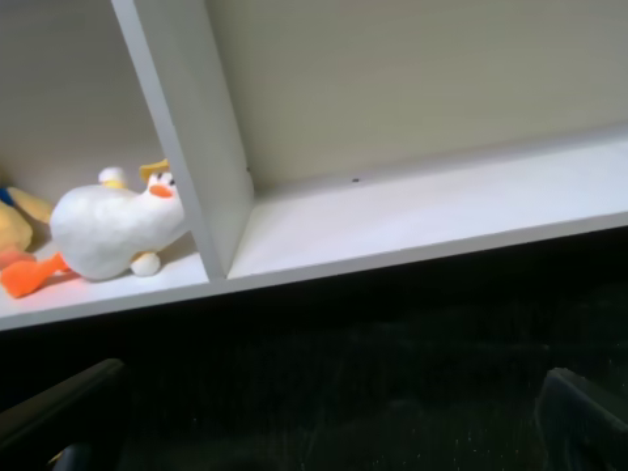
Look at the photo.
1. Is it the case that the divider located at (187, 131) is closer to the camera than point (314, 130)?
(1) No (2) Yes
2
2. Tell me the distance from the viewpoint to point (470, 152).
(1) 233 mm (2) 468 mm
2
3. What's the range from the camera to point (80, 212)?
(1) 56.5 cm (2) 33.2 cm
2
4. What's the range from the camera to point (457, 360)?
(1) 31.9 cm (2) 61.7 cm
1
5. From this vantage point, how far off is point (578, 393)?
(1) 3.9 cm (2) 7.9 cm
2
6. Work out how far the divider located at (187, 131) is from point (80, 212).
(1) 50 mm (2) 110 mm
2
